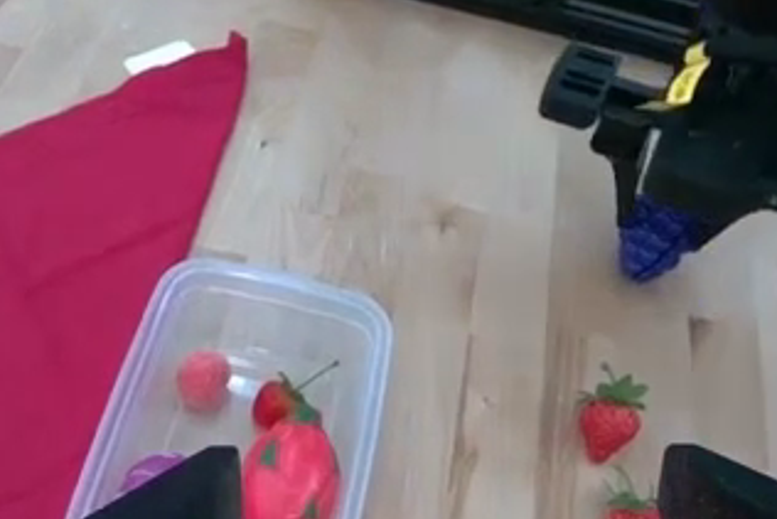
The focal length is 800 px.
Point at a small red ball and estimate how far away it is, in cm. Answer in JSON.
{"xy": [197, 380], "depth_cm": 40.7}
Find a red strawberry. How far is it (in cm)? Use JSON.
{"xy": [274, 404], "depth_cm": 40.0}
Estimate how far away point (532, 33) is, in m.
0.640
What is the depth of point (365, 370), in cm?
40.7
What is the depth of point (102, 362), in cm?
42.6
